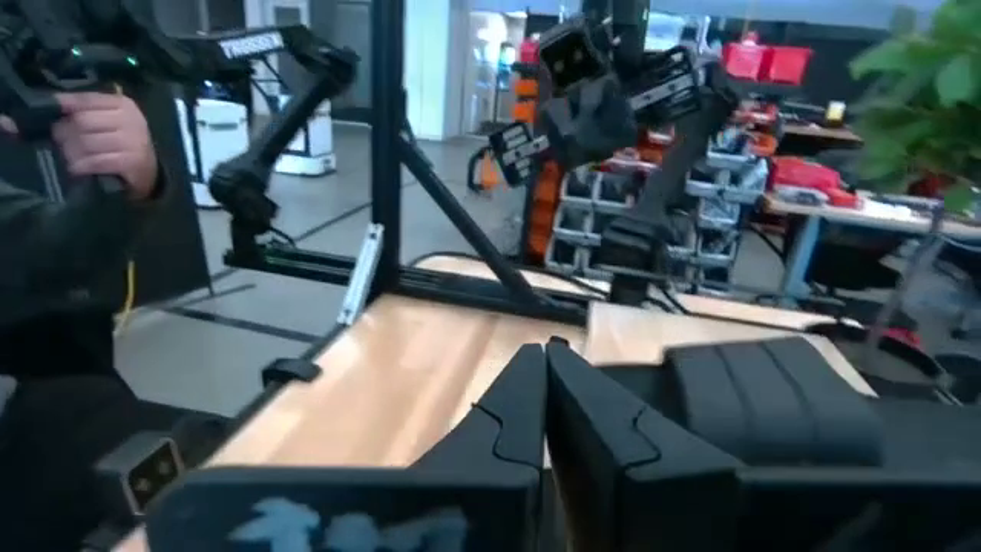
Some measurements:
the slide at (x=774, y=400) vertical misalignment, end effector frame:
down 7.0 cm
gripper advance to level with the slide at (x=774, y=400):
8.5 cm
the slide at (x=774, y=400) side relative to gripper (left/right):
right
